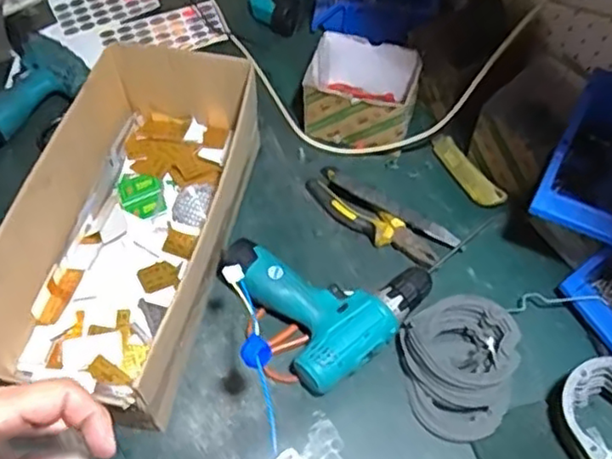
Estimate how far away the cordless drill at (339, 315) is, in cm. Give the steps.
Opposite edges: (223, 273), (430, 273)
Real size across the line of sight ≈ 23.9 cm
Apparent size = 430 - 223 = 207 px
Focal length ≈ 650 px
Depth = focal length · real size / apparent size = 650 · 23.9 / 207 = 75.0 cm
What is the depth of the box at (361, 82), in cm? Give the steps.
Opposite edges: (303, 88), (417, 88)
Real size across the line of sight ≈ 15.6 cm
Apparent size = 417 - 303 = 114 px
Depth = focal length · real size / apparent size = 650 · 15.6 / 114 = 88.9 cm
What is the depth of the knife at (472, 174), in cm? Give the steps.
Opposite edges: (432, 139), (497, 205)
Real size across the line of sight ≈ 12.2 cm
Apparent size = √((497 - 432)² + (205 - 139)²) = 93 px
Depth = focal length · real size / apparent size = 650 · 12.2 / 93 = 85.3 cm
